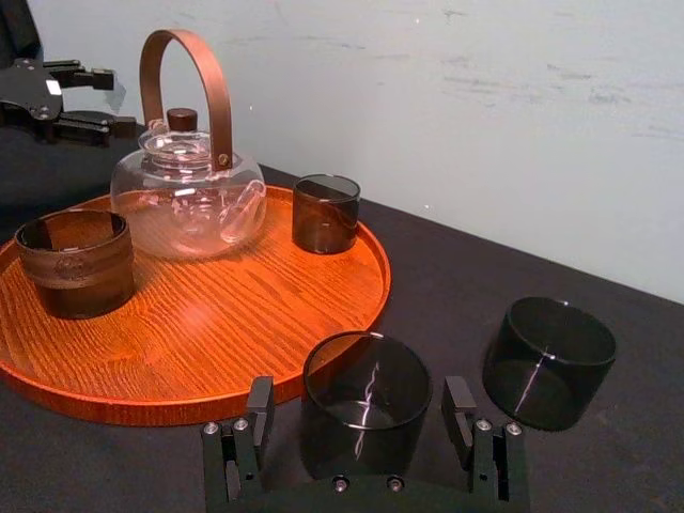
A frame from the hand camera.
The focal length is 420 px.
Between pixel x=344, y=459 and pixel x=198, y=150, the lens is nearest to pixel x=344, y=459.
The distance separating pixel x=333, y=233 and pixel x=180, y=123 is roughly 17 centimeters.
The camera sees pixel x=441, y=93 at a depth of 46 centimeters.
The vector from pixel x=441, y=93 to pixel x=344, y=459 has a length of 40 centimeters.
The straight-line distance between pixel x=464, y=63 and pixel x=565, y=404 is 35 centimeters.
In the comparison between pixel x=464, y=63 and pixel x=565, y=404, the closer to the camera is pixel x=565, y=404.
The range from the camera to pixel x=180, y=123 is 37 centimeters.
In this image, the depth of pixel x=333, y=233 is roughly 40 centimeters.
